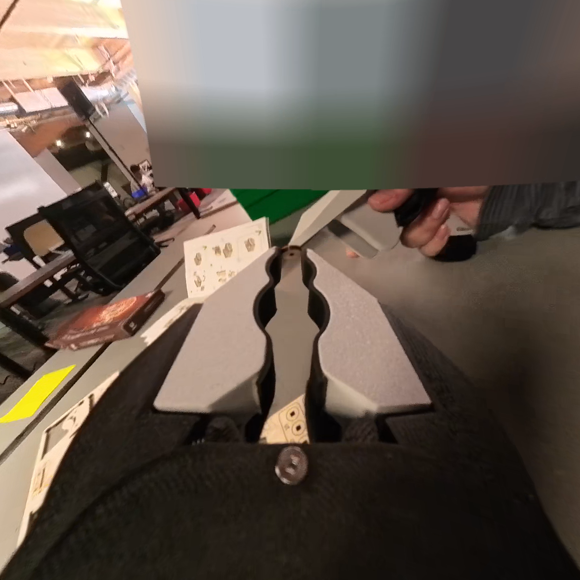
How far away from the viewer does pixel x=14, y=336 sit? Answer in a sentence.
=> Relative to the camera, pixel x=14, y=336 sits at a depth of 13.1 ft.
What's the camera depth reading for pixel x=410, y=199? Answer in a sentence.
=> Along the camera's viewing axis, pixel x=410, y=199 is 0.6 ft out.
Looking at this photo, what's the depth of pixel x=47, y=10? Answer in a sentence.
=> In this image, the depth of pixel x=47, y=10 is roughly 12.2 ft.
In this picture, how far from the camera is pixel x=75, y=194? Answer in a sentence.
=> Pixel x=75, y=194 lies at roughly 5.7 ft from the camera.
camera to pixel x=108, y=13 distance pls
Answer in a sentence.
=> The distance between the lens and pixel x=108, y=13 is 14.7 ft.
